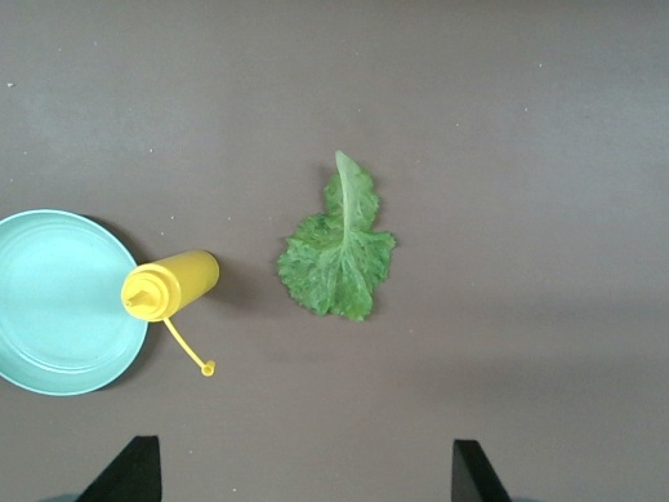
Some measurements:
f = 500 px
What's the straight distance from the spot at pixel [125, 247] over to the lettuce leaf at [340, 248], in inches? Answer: 8.6 in
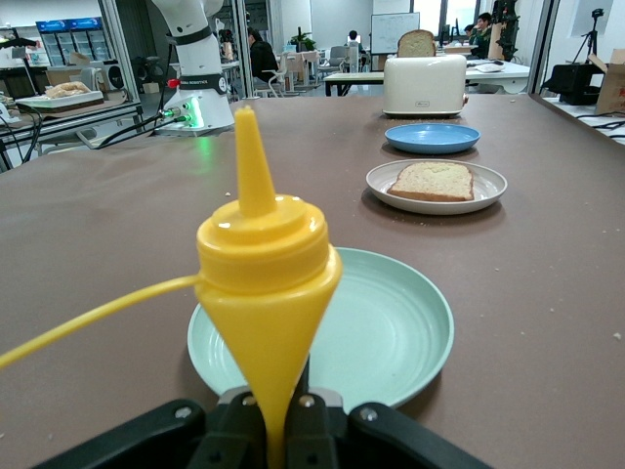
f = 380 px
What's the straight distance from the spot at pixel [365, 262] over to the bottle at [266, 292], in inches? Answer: 11.1 in
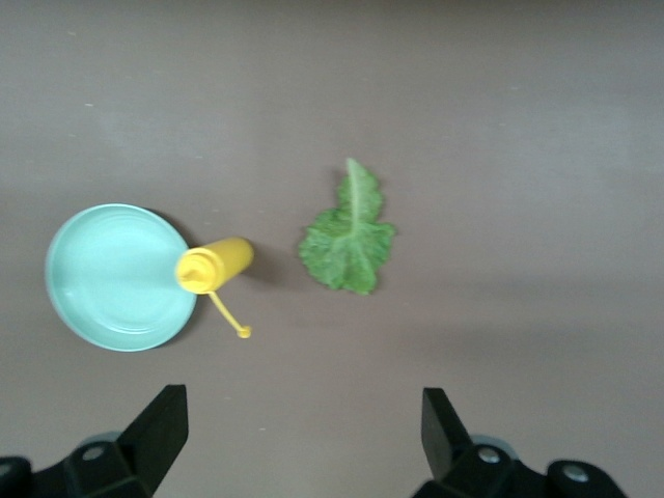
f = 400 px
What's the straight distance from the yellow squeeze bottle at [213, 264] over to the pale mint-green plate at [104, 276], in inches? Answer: 9.7 in
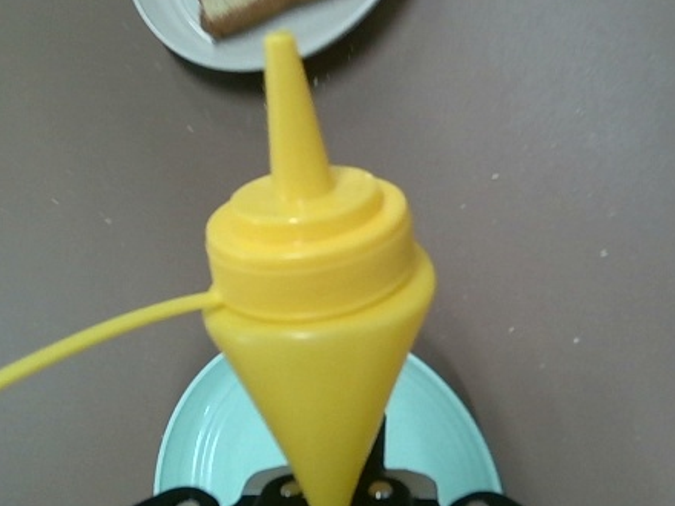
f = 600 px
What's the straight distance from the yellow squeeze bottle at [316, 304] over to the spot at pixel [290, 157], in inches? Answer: 0.9 in
